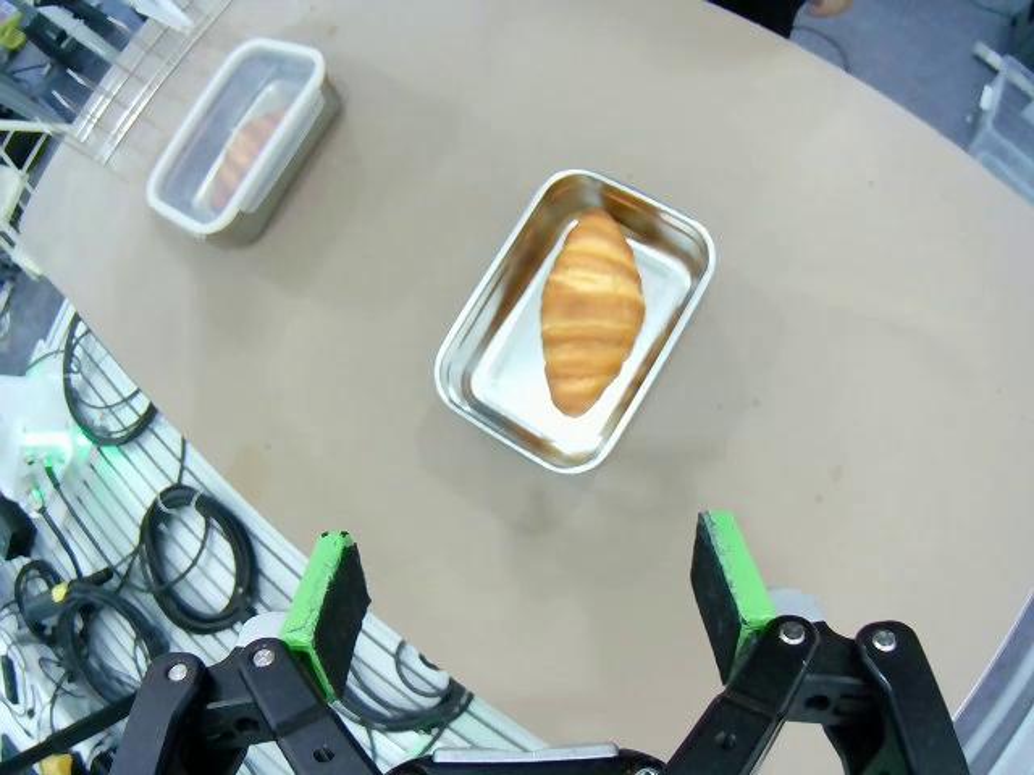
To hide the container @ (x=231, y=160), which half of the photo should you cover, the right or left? Left.
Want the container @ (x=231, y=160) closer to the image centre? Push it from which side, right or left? Left.
